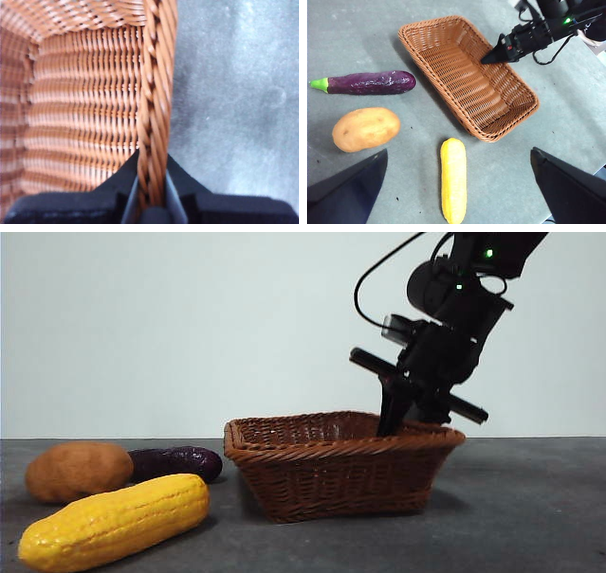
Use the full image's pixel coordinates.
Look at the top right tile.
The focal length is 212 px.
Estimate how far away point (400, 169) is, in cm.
34.3
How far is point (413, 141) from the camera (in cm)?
37.6
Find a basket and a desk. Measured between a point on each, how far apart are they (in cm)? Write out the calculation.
Basket: pixel (447, 32), depth ~ 52.2 cm
Desk: pixel (354, 38), depth ~ 44.7 cm
Offset in the image plane ~ 19.5 cm
Depth offset = 52.2 - 44.7 = 7.5 cm
Distance = sqrt(offset in the image plane**2 + depth offset**2) = sqrt(19.5**2 + 7.5**2) = 20.9 cm
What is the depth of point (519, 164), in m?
0.437
